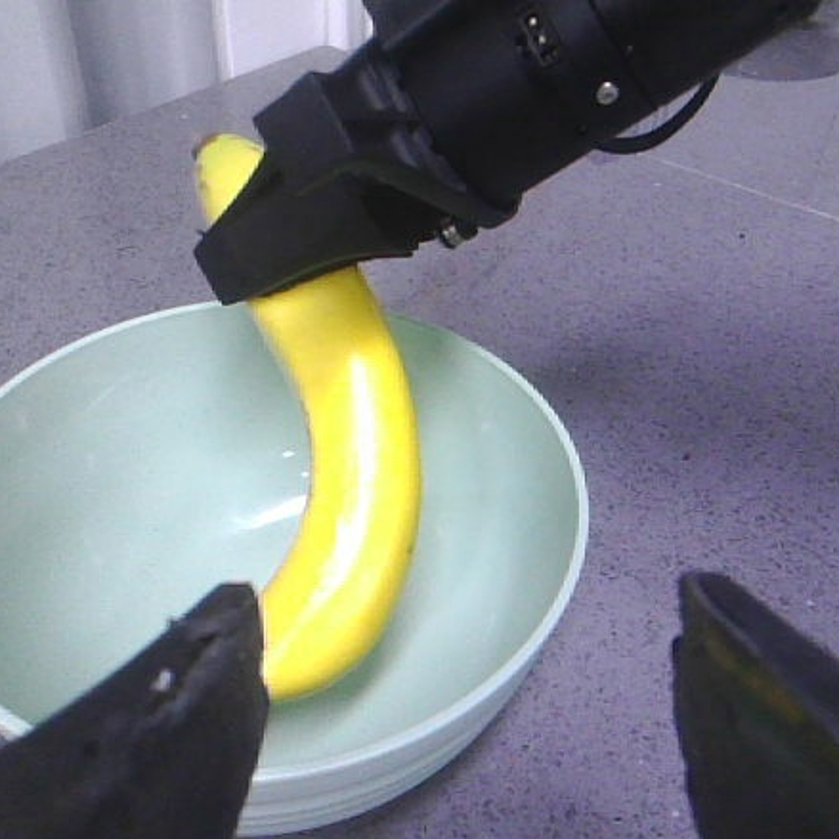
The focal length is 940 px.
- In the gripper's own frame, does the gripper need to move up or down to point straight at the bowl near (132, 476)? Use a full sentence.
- For pointing at the bowl near (132, 476), the required vertical shift in the gripper's own frame is down.
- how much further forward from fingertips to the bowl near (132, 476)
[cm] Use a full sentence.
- Projected onto the approach axis, the distance from the fingertips to the bowl near (132, 476) comes to 22.2 cm.
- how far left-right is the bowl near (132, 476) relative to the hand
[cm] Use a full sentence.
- The off-center distance of the bowl near (132, 476) from the gripper centerline is 11.9 cm left.
